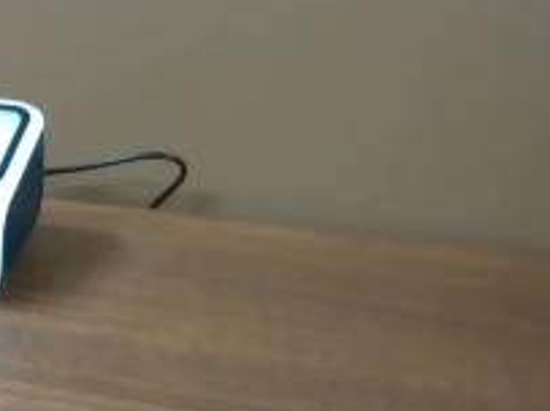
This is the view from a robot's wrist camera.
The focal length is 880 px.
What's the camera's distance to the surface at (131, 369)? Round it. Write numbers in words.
forty-five centimetres
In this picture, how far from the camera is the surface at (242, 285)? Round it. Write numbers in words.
fifty-five centimetres
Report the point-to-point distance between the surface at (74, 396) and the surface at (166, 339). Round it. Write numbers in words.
seven centimetres
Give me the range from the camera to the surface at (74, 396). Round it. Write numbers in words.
forty-two centimetres
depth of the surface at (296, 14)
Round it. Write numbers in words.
sixty centimetres
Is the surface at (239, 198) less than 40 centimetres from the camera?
nope
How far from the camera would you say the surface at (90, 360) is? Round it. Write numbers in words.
forty-five centimetres
